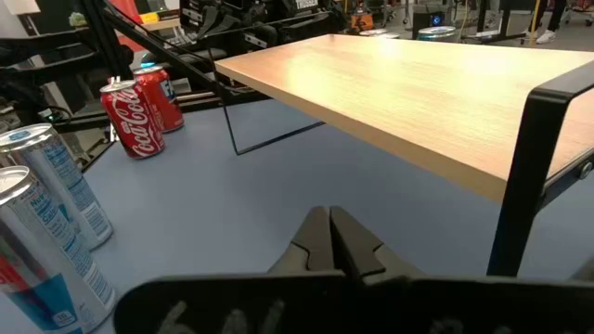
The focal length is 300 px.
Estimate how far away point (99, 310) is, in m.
0.254
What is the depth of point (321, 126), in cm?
57.9
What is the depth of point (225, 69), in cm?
35.0
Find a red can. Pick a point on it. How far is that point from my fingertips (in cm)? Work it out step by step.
Where the fingertips would meet: at (328, 219), depth ≈ 10.9 cm
Red can: at (124, 101), depth ≈ 48.8 cm
Ahead = object depth - fingertip depth = 48.8 - 10.9 = 37.9 cm
Right of the fingertips ≈ -29.7 cm
Down from the fingertips ≈ -12.9 cm
Distance = sqrt(ahead^2 + right^2 + down^2) = sqrt(37.9^2 + (-29.7)^2 + (-12.9)^2) = 49.8 cm
